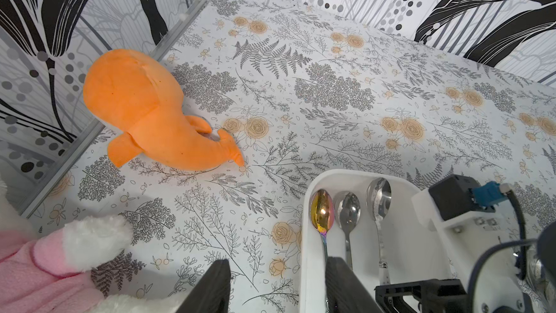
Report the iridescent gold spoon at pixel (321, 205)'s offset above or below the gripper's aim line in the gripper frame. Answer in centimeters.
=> 11 down
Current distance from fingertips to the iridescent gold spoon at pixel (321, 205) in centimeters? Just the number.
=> 20
